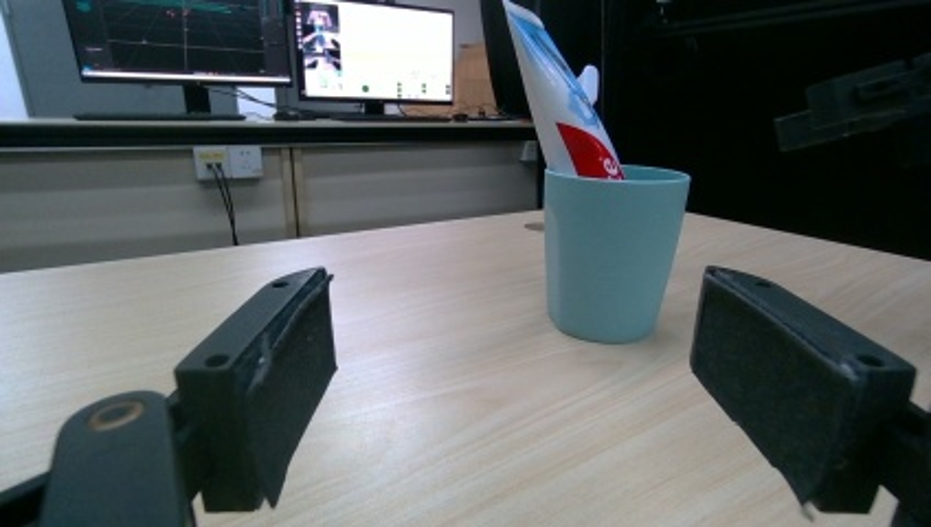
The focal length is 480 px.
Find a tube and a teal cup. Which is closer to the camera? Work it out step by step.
Tube: at (580, 154), depth ≈ 29.5 cm
Teal cup: at (611, 220), depth ≈ 26.4 cm
Compare the depths: 26.4 < 29.5
Closer: teal cup
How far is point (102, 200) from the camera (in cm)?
118.5
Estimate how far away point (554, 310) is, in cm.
31.7
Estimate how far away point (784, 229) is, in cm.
120.4
